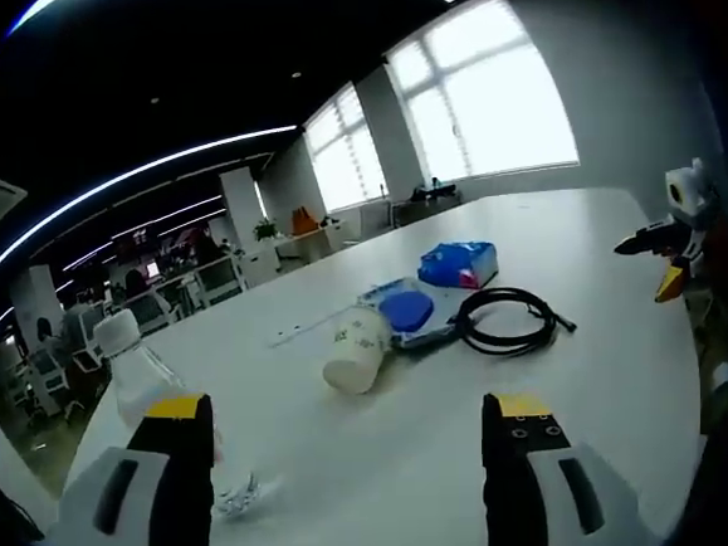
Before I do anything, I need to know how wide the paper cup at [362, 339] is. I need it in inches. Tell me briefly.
The width of the paper cup at [362, 339] is 2.3 inches.
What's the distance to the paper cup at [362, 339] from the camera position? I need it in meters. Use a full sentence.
In this image, the depth of the paper cup at [362, 339] is roughly 0.287 meters.
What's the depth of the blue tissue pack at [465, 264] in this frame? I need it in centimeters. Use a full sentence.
The blue tissue pack at [465, 264] has a depth from the camera of 44.9 centimeters.
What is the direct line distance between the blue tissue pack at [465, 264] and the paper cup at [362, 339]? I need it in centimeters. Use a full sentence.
The 3D distance between the blue tissue pack at [465, 264] and the paper cup at [362, 339] comes to 26.4 centimeters.
